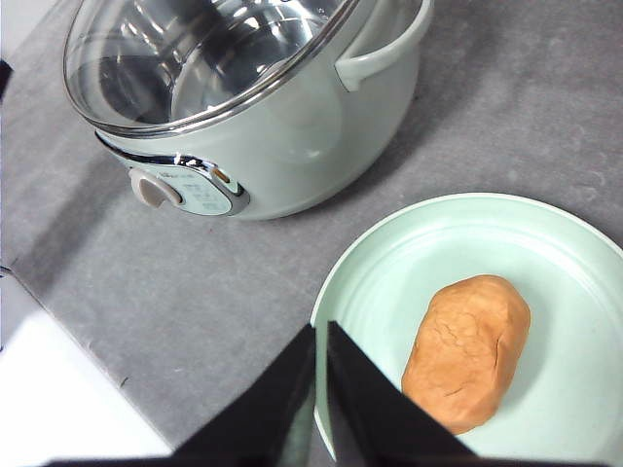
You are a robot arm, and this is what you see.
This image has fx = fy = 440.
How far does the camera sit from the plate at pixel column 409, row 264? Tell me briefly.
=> Estimated at 306 millimeters.
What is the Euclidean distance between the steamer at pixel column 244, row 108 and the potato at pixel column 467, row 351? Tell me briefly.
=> Close to 174 millimeters.
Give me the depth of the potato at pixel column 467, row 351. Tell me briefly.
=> Around 222 millimeters.
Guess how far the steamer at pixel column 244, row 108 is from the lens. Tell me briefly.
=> About 242 millimeters.
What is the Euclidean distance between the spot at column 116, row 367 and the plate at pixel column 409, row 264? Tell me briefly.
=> approx 256 millimeters
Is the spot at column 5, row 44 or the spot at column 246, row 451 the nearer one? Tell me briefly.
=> Going with the spot at column 246, row 451.
